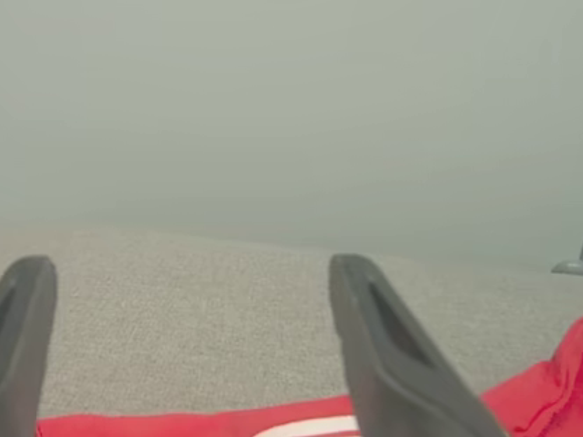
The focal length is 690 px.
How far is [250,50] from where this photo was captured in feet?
2.456

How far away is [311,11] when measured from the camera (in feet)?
2.393

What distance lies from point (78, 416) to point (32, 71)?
1.981 ft

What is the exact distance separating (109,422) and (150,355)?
87mm

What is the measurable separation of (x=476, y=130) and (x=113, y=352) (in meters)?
0.531

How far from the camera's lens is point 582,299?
458mm

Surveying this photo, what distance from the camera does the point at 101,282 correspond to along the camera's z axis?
43.0cm

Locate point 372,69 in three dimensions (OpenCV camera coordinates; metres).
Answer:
(0.084, -0.158, 0.748)

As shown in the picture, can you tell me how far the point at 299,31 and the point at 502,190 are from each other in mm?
284

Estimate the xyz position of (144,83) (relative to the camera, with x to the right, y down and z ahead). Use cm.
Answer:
(-16.7, -15.4, 77.0)

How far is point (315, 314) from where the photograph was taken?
1.336 feet

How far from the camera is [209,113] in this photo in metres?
0.780

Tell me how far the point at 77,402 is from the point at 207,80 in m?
0.511

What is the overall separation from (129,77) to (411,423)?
0.741 meters

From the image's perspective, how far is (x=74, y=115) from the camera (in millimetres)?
790

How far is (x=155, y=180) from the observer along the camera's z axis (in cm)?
81.7

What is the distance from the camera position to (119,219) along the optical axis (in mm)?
837

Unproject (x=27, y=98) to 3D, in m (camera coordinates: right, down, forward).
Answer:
(-0.313, -0.143, 0.787)
